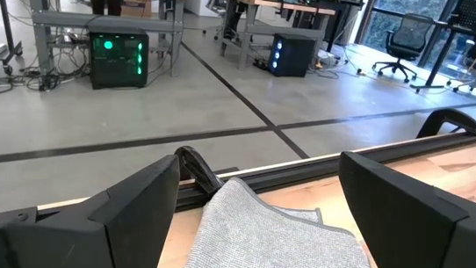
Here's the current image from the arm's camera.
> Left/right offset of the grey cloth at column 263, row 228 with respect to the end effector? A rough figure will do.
About 2 cm to the right, I think.
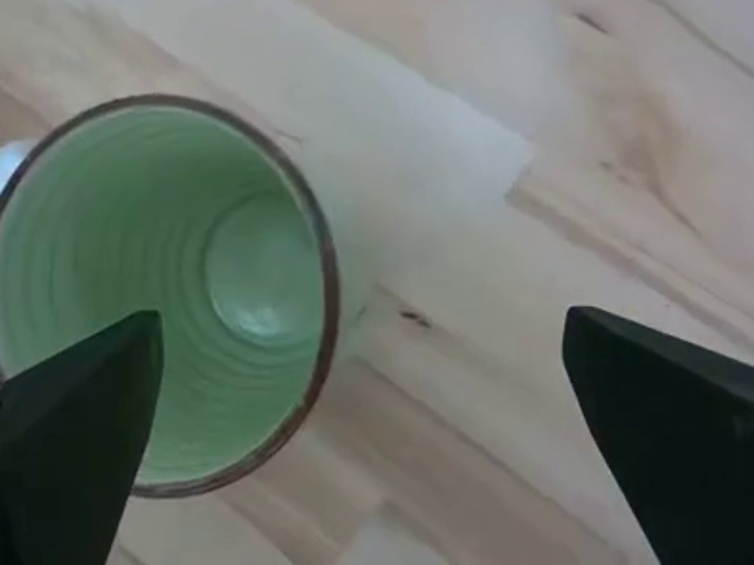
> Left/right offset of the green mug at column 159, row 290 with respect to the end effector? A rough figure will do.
About 6 cm to the left, I think.
